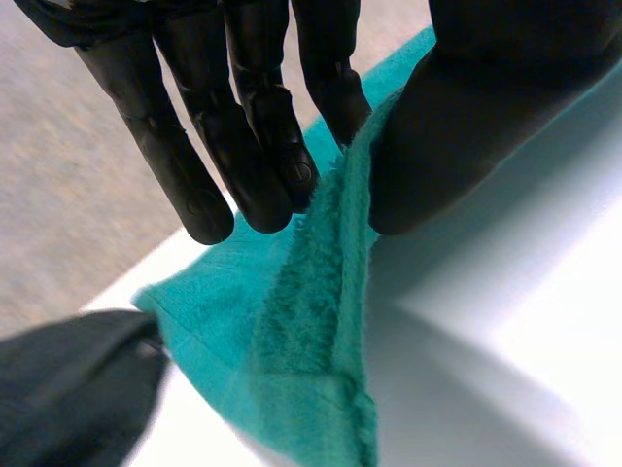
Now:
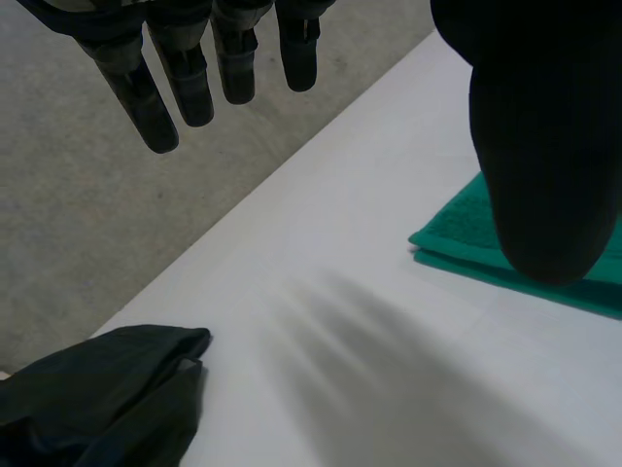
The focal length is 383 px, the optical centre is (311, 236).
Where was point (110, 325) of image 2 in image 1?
[84, 311]
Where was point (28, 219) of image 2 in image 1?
[0, 190]
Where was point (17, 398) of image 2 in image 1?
out of view
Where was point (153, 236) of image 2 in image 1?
[137, 218]
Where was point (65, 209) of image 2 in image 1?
[42, 182]
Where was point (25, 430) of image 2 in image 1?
out of view
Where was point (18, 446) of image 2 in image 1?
out of view
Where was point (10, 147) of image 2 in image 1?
out of view
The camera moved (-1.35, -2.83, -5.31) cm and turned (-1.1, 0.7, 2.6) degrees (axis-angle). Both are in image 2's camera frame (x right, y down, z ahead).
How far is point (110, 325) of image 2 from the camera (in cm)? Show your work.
Same point in image 1: (84, 311)
Lens distortion: small
Corrected for the turn = (84, 311) rotated by (1.1, -0.7, -2.6) degrees = (82, 314)
Shift in x = 82 - 110 = -28 px
Pixels from centre = 82 - 311 = -229 px
Depth = (focal length * move right - pixels from centre * move ahead) / shift = (383 * (-1.35) - (-229) * (-5.31)) / (-28) = (-517.05 - 1215.99) / (-28) = -1733.04 / (-28) = 61.9 cm
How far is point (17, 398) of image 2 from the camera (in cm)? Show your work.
Same point in image 1: out of view, so can't triangulate
Depth ≈ 35.2 cm
